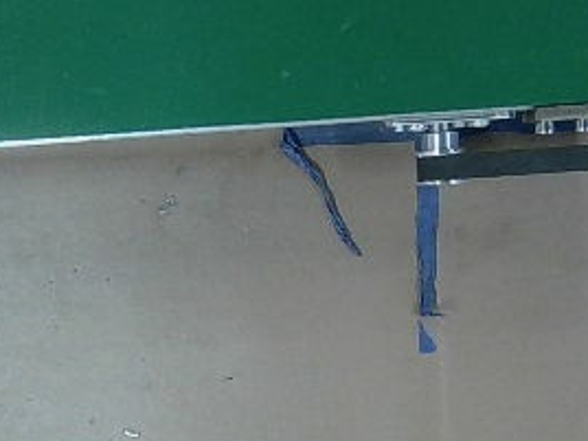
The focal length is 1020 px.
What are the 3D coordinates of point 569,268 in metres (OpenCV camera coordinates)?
(0.125, 0.022, 0.462)

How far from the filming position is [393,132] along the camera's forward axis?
1.510 ft

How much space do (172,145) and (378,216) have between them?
0.322 ft

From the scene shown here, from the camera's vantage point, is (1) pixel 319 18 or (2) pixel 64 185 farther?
(2) pixel 64 185

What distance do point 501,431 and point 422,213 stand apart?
10.8cm

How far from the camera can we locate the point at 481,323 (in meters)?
0.464

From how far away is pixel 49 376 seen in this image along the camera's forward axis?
0.471 meters

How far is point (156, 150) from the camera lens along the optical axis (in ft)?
1.524

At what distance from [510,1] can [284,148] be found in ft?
0.406

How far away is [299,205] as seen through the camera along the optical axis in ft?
1.522

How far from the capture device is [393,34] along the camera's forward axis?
1.275ft

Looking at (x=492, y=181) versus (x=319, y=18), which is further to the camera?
(x=492, y=181)

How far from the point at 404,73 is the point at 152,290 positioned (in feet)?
0.522

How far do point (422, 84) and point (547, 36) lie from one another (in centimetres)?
5.0

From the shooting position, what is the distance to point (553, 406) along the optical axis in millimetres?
465

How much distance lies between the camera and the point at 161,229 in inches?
18.36

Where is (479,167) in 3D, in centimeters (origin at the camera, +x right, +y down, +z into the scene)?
(7.4, -2.1, 41.2)

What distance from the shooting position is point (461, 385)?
46.6cm

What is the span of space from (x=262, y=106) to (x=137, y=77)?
0.159 ft

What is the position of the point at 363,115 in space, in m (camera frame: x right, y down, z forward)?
(0.026, -0.040, 0.389)

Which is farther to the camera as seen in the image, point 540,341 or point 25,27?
point 540,341
